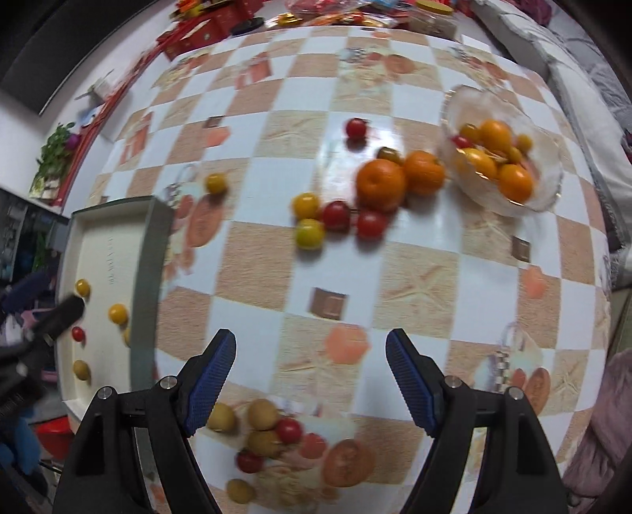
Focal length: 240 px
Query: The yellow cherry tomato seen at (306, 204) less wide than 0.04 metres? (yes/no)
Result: yes
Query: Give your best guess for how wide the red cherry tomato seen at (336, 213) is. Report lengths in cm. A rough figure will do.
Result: In reality, the red cherry tomato seen at (336, 213) is 2 centimetres wide.
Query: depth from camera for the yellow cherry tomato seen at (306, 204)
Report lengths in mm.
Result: The yellow cherry tomato seen at (306, 204) lies at roughly 172 millimetres from the camera.
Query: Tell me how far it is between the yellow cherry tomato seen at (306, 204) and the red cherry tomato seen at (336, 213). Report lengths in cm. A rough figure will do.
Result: The distance separating the yellow cherry tomato seen at (306, 204) and the red cherry tomato seen at (336, 213) is roughly 2 centimetres.
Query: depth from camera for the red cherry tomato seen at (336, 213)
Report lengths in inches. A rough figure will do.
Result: The red cherry tomato seen at (336, 213) has a depth from the camera of 7 inches.
